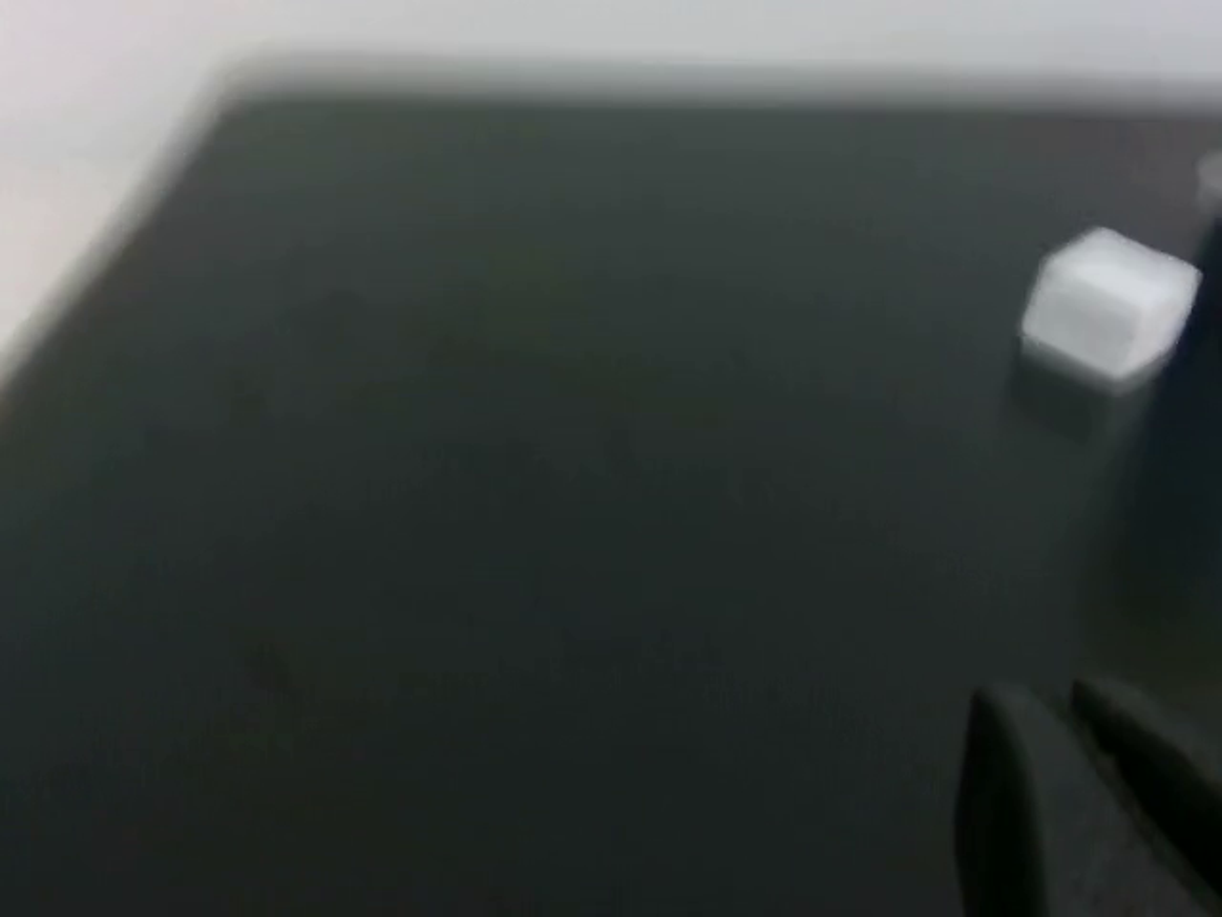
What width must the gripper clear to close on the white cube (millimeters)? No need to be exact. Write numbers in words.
Forty-eight millimetres
